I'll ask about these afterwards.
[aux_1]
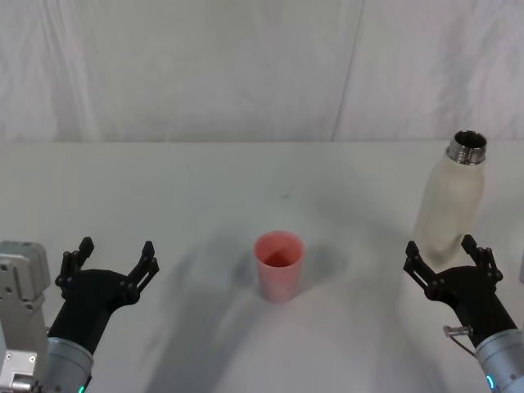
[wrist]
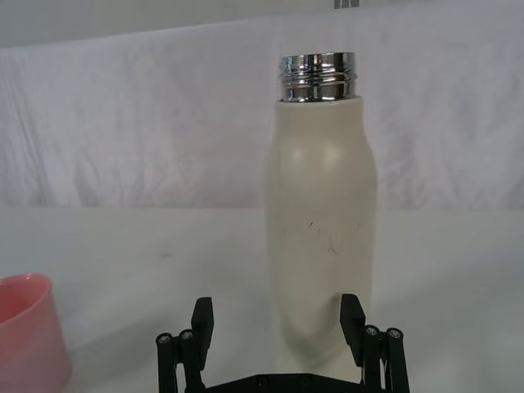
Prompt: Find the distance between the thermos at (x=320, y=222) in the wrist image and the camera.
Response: Approximately 17.5 cm.

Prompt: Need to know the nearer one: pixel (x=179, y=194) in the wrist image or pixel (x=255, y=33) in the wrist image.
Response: Pixel (x=255, y=33) in the wrist image.

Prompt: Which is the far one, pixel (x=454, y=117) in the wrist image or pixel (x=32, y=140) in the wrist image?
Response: Pixel (x=32, y=140) in the wrist image.

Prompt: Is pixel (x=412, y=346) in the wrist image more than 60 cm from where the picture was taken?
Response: No.

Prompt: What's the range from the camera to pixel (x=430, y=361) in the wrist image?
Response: Approximately 25.1 cm.

